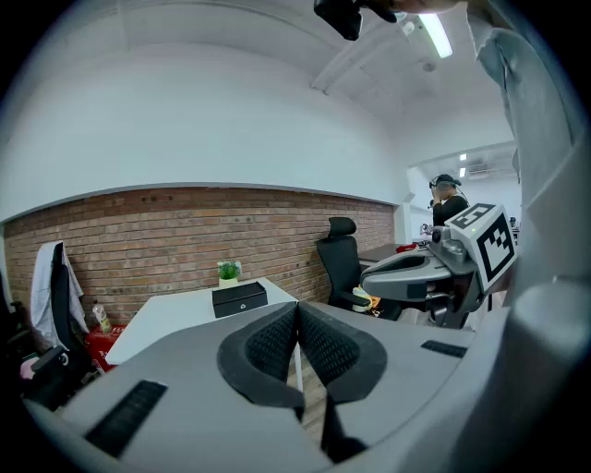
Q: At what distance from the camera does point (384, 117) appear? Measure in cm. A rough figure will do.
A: It's roughly 233 centimetres from the lens.
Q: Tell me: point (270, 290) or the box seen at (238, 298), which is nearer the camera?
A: Pretty sure it's the box seen at (238, 298).
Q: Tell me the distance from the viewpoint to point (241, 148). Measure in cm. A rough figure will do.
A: Close to 88 centimetres.
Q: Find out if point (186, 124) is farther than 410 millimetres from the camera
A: Yep.
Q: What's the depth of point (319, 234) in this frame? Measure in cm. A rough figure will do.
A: It's roughly 141 centimetres from the lens.
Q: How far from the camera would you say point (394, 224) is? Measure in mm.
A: Close to 2404 millimetres.
